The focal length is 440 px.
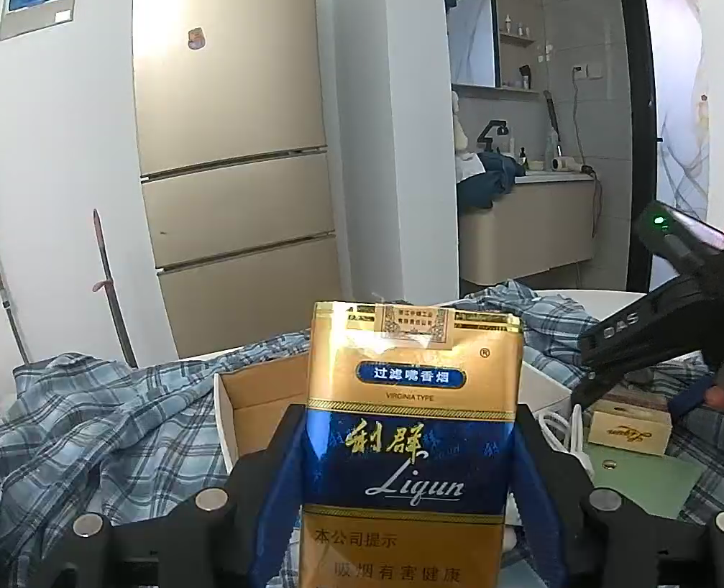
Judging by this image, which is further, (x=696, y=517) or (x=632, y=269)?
(x=632, y=269)

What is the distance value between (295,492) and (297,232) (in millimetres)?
1186

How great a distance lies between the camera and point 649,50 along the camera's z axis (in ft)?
4.93

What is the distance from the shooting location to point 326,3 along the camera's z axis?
156.6 cm

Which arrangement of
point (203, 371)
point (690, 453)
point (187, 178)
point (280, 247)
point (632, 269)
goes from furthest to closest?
point (632, 269) → point (280, 247) → point (187, 178) → point (203, 371) → point (690, 453)

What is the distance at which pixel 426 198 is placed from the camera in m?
1.48

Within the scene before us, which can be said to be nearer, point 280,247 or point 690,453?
point 690,453

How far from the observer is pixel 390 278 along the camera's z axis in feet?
5.30

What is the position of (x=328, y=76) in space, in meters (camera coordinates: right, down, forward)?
(-0.157, -0.899, 1.676)

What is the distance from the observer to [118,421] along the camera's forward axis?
13.52 inches

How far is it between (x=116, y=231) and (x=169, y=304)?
0.56m

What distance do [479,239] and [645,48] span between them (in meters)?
1.28

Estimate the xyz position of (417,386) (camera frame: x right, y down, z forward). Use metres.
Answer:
(0.013, 0.022, 0.104)

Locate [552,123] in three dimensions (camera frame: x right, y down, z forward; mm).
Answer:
(1030, -948, 2147)

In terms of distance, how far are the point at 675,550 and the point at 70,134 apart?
5.875 ft

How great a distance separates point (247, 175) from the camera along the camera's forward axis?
3.759 ft

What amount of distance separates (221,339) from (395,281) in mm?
659

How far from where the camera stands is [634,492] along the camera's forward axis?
0.667 ft

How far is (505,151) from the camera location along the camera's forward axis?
79.30 inches

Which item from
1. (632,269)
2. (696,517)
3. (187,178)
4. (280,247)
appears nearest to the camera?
(696,517)

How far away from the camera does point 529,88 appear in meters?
2.02

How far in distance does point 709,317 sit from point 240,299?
1173 millimetres

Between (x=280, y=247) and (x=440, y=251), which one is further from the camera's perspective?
(x=440, y=251)
